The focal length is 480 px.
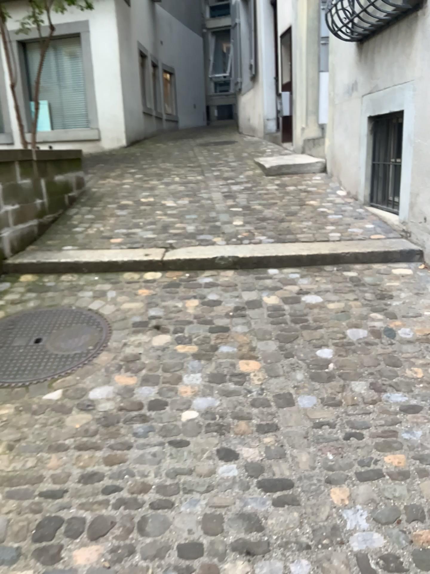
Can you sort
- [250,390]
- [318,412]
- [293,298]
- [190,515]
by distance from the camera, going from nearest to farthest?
[190,515] → [318,412] → [250,390] → [293,298]

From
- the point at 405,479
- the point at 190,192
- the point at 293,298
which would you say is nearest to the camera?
the point at 405,479

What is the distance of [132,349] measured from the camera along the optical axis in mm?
2381

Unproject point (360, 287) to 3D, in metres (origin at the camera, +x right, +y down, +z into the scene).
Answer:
(0.89, 0.04, 2.91)

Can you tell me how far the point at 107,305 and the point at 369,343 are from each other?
1.46 metres

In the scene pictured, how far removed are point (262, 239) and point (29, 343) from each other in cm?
177

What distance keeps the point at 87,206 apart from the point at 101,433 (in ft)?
9.60

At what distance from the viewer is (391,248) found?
328cm

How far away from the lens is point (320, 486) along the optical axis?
1.66 meters

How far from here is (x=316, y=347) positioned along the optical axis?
2.37 meters

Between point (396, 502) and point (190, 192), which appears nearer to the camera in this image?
point (396, 502)

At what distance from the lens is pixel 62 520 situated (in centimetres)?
155

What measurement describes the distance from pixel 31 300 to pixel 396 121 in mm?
2755

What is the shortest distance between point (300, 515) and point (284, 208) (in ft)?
9.91

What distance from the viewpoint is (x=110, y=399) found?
6.75ft

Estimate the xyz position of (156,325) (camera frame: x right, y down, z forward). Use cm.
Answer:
(-31, 24, 258)

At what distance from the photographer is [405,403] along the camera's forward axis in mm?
1972

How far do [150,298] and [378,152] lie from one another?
2.25 meters

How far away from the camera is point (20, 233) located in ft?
11.2

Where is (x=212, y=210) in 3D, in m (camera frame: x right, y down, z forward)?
(-0.01, -0.61, 4.20)

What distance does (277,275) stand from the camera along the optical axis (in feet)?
10.2

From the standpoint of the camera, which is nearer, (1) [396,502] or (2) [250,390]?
(1) [396,502]

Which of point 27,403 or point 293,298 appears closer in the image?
point 27,403
